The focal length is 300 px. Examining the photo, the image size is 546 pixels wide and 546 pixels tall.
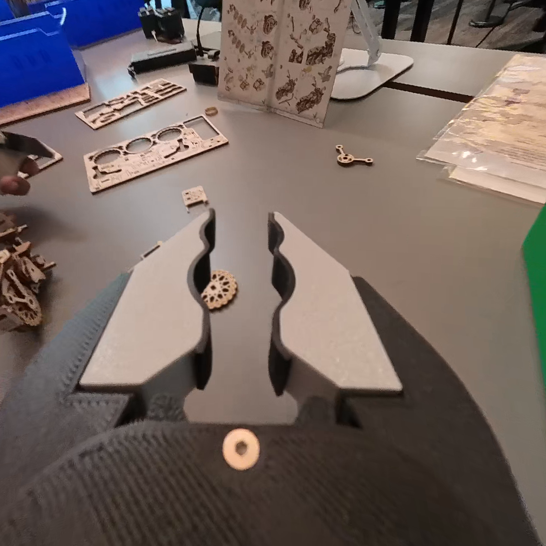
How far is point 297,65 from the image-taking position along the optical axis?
1.084 feet

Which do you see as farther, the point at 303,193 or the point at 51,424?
the point at 303,193

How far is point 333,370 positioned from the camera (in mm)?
71

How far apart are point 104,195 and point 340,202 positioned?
240mm

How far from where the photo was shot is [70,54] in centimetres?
46.9

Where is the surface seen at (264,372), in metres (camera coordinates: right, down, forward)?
(-0.006, 0.056, 0.181)

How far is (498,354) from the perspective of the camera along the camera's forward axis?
18.2cm

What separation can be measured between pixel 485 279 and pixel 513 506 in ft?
0.61

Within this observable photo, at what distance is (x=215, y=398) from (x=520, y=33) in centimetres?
334.6

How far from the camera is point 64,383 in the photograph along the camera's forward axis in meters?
0.06

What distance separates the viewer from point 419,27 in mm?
1602

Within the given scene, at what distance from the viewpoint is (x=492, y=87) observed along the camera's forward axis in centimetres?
36.2

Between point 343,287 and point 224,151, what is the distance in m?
0.29

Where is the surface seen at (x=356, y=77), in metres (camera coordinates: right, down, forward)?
(0.117, -0.279, 0.412)

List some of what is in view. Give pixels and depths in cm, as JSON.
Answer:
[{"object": "booklet", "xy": [288, 28], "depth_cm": 31.8}, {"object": "loose wooden gear wheel", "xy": [219, 289], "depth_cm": 21.4}]

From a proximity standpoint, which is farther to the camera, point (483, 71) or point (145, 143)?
point (483, 71)

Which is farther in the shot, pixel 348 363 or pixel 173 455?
pixel 348 363

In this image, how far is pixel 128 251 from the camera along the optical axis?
24.7 centimetres
